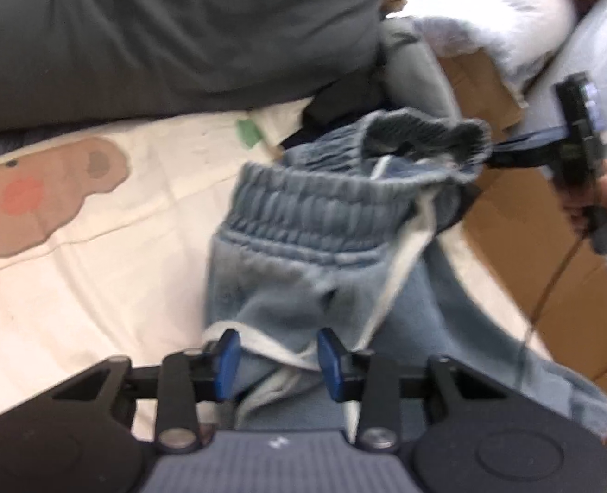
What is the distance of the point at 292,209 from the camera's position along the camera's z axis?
0.173 meters

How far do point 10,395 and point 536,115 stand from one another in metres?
0.904

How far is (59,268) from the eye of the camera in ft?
0.606

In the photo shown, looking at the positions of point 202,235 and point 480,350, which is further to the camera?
point 480,350

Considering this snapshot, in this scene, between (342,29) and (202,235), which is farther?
(342,29)

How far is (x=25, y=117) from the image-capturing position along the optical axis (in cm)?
21.4

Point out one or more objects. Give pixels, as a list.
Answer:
- white drawstring (402,263)

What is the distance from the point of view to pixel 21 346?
0.464 feet

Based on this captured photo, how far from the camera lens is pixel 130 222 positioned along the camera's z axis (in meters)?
0.241

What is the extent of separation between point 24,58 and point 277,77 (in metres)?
0.298

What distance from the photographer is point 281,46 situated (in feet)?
1.178

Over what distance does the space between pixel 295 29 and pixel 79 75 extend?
0.839 ft

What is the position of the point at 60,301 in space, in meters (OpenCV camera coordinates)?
(-0.154, 0.035, 0.174)

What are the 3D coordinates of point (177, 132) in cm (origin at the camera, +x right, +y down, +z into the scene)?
(-13.5, -12.4, 33.4)

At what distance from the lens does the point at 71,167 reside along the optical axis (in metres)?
0.234

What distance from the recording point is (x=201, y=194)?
0.300 m

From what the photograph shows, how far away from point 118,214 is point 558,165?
0.413 m
